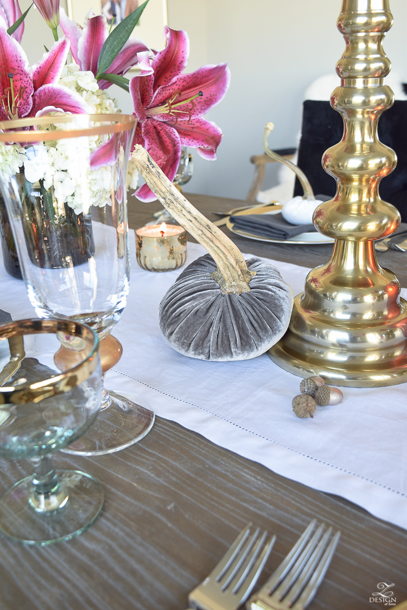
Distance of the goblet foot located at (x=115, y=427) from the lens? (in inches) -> Approximately 26.6 inches
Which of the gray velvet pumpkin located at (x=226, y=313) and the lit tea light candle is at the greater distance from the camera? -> The lit tea light candle
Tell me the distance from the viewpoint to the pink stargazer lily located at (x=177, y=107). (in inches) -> Approximately 32.2 inches
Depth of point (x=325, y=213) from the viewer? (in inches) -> Approximately 29.2 inches
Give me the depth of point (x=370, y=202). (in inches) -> Approximately 28.8 inches
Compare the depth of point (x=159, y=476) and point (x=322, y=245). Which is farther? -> Point (x=322, y=245)
